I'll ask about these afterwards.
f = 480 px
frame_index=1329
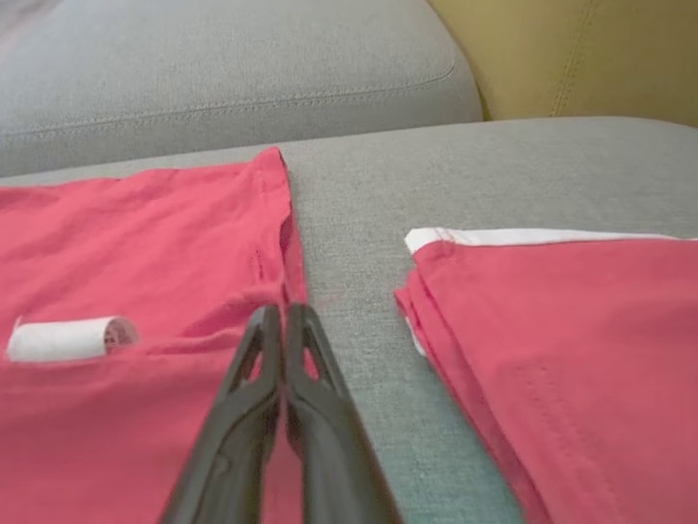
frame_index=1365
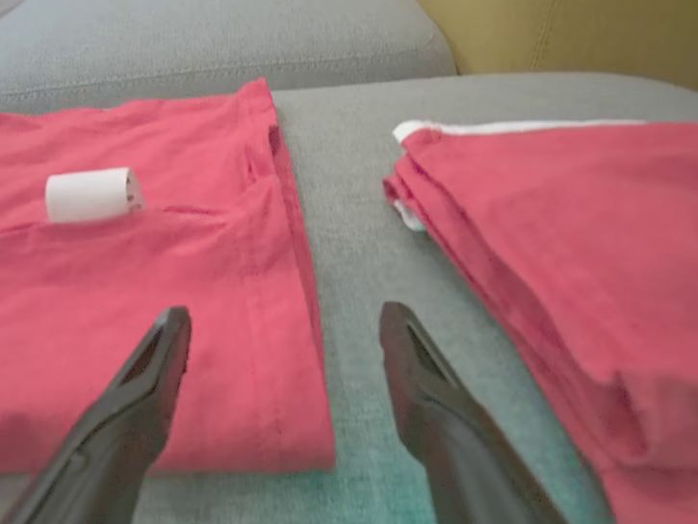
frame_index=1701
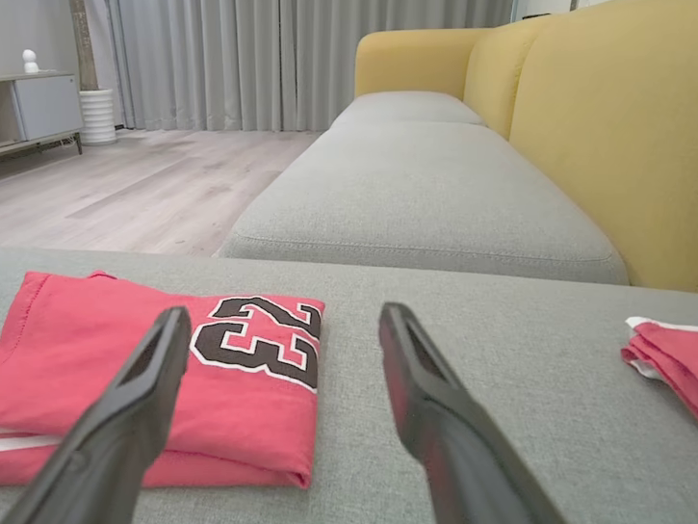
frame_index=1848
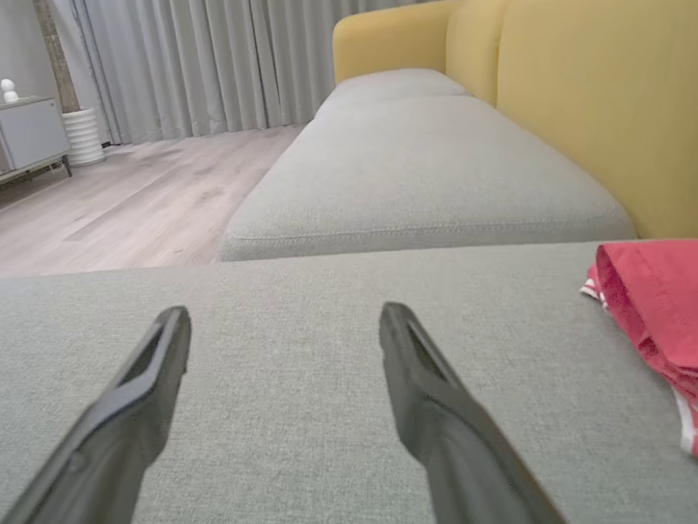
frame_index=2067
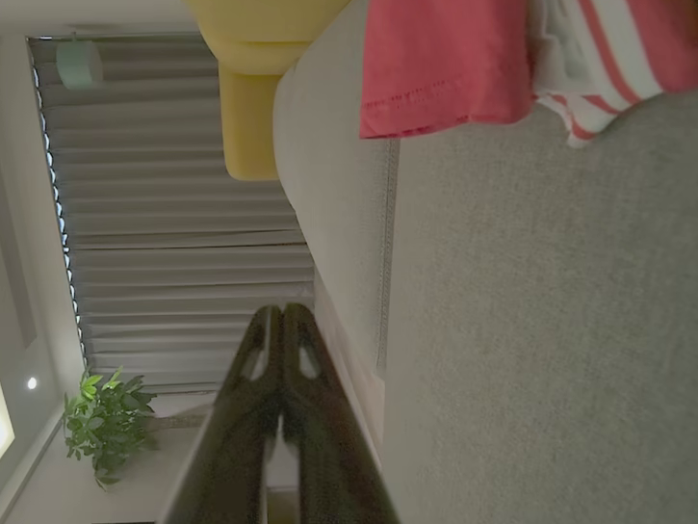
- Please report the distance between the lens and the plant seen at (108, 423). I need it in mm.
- 3084 mm or so.
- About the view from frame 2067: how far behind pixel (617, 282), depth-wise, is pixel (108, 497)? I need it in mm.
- About 2764 mm further away.
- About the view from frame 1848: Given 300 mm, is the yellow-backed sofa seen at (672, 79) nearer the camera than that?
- No
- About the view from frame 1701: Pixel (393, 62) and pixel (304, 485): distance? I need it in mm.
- Close to 2774 mm.
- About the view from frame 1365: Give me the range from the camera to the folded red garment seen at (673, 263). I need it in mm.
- The camera is 107 mm from the folded red garment seen at (673, 263).
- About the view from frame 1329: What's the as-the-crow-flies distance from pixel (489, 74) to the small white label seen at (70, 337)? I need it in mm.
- They're about 483 mm apart.
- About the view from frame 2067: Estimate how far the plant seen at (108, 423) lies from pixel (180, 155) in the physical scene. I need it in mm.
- About 2025 mm apart.
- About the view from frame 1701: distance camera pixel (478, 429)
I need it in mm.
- Depth: 75 mm.
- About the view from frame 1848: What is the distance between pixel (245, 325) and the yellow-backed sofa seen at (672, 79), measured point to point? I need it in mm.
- Roughly 573 mm.
